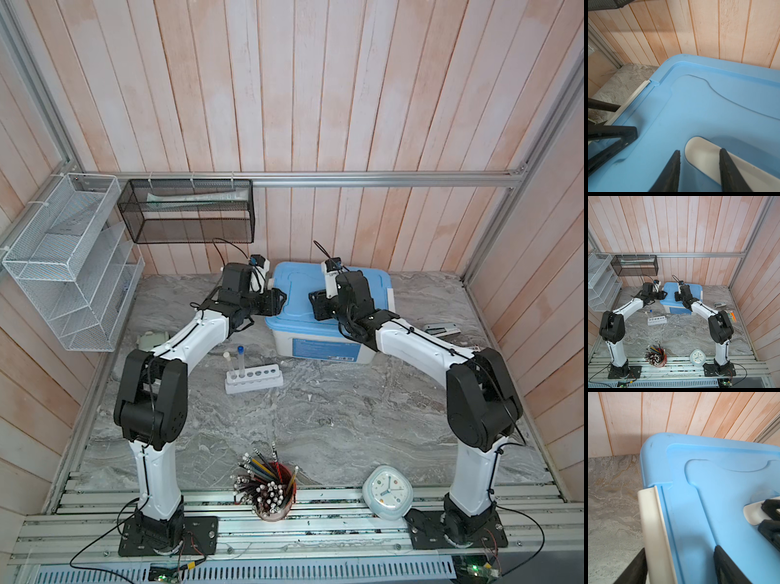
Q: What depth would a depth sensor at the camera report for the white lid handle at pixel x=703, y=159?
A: It's about 0.093 m away.
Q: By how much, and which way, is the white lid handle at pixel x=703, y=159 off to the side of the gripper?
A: 0.004 m to the right or so.
